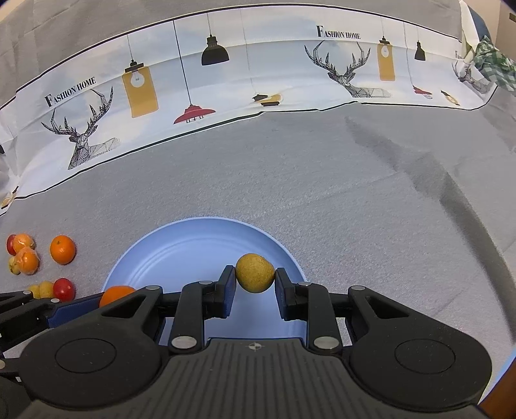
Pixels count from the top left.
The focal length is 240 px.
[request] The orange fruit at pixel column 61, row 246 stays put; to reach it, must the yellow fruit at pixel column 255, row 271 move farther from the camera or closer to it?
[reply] farther
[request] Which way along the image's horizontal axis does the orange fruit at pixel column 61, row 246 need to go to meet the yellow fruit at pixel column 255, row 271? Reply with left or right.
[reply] right
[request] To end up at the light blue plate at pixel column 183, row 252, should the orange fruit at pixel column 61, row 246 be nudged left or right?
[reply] right
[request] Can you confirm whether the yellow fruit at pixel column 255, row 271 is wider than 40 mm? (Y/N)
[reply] N
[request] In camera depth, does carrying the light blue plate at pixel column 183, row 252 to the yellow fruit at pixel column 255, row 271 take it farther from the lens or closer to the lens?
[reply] closer
